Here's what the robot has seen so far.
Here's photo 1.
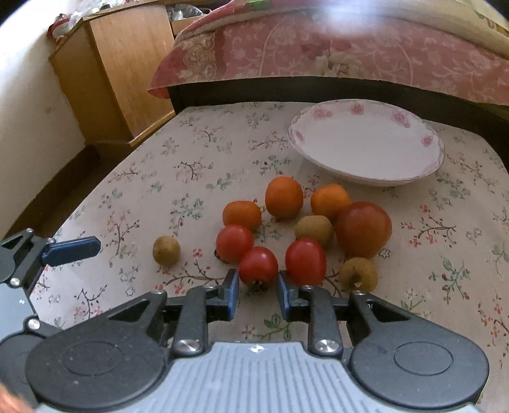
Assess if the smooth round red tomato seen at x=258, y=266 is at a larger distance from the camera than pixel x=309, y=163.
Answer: No.
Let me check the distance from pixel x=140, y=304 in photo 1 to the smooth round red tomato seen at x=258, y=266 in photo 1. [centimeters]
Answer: I get 7.5 centimeters.
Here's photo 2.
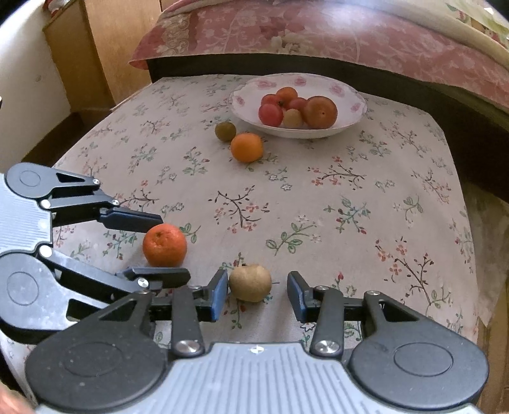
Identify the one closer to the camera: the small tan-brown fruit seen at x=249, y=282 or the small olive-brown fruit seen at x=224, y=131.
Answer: The small tan-brown fruit is nearer the lens.
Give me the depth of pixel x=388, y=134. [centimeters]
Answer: 26.9 centimeters from the camera.
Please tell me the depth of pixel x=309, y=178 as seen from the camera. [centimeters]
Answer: Depth: 23.2 centimeters.
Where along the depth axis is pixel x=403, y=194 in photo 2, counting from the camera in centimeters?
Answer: Somewhere near 20.9 centimeters.
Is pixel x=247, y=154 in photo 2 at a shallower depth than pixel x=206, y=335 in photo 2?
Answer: No.
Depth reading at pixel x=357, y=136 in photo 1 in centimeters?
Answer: Its depth is about 26.5 centimeters.
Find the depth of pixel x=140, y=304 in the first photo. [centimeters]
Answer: Roughly 7.9 centimeters from the viewpoint.
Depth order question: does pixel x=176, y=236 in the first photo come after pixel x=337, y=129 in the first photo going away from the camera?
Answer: No.
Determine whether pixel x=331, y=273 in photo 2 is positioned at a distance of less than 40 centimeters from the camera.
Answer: Yes.
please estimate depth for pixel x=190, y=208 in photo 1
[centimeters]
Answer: Approximately 24.2 centimeters.
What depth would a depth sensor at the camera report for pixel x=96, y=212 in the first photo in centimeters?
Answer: It's about 26.5 centimeters away.
